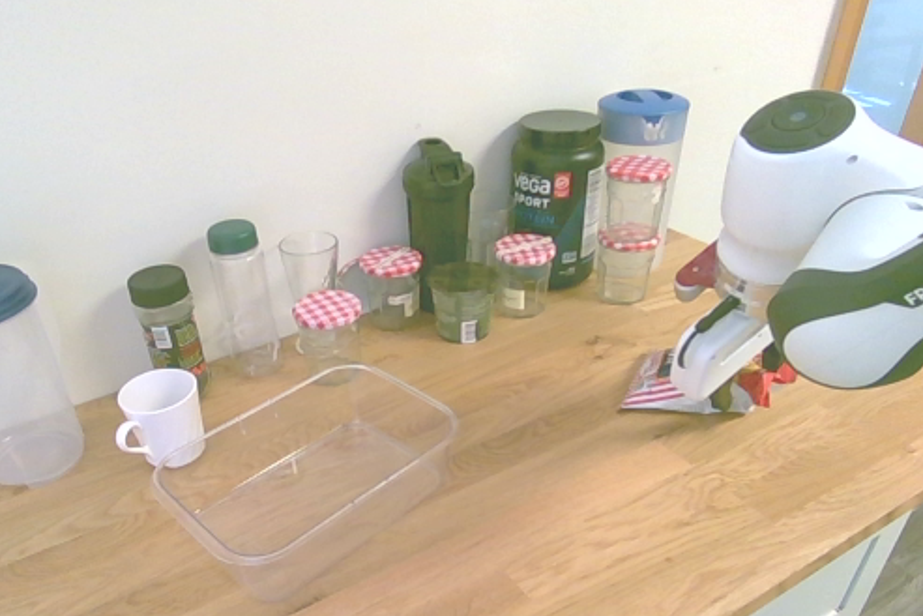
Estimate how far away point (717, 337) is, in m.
0.64
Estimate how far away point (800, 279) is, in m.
0.49
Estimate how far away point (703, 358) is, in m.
0.64
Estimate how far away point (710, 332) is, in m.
0.64
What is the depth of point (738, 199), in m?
0.55
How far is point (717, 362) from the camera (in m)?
0.65
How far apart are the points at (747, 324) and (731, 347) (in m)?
0.02
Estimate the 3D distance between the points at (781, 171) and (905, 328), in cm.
13.8
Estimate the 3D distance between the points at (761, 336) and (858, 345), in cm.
20.9
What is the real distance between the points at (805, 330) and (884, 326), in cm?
4.5
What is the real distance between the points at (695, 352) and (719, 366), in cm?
3.6
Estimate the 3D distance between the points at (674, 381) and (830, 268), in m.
0.22
